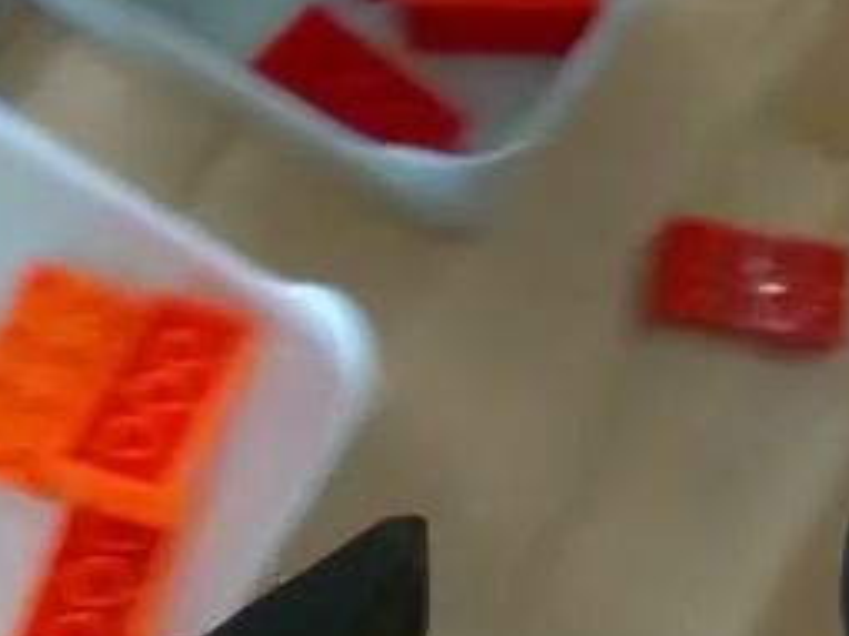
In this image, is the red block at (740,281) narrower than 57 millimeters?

Yes.

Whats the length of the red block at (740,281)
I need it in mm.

62

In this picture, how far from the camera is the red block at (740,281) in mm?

336

